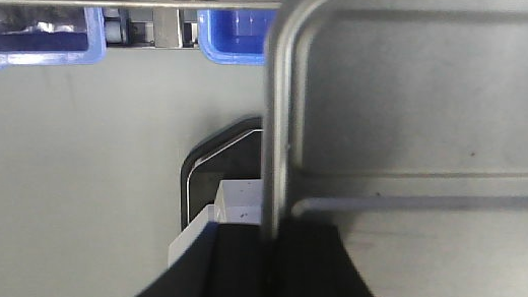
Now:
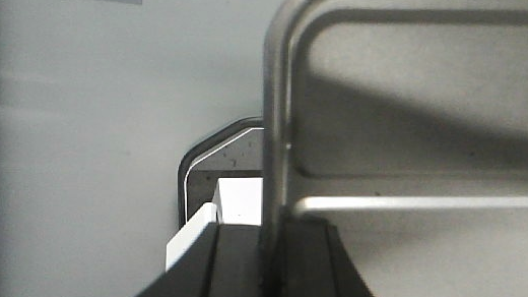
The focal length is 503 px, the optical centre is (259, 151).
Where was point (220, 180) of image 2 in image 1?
[223, 181]
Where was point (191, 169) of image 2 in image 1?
[194, 170]
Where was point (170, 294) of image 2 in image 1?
on the gripper
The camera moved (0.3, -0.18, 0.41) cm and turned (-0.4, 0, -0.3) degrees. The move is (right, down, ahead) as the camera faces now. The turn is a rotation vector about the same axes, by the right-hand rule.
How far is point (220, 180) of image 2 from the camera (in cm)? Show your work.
Same point in image 1: (223, 181)
Lens distortion: small
With the camera's turn undone = (223, 181) rotated by (0.4, 0, 0.3) degrees = (223, 177)
Disparity in x = 223 - 220 = 3 px, too small to triangulate
Depth by eye ~ 87.8 cm
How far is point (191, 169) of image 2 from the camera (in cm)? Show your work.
Same point in image 1: (194, 170)
Lens distortion: small
With the camera's turn undone = (194, 170) rotated by (0.4, 0, 0.3) degrees = (194, 166)
Disparity in x = 194 - 191 = 3 px, too small to triangulate
Depth by eye ~ 96.8 cm
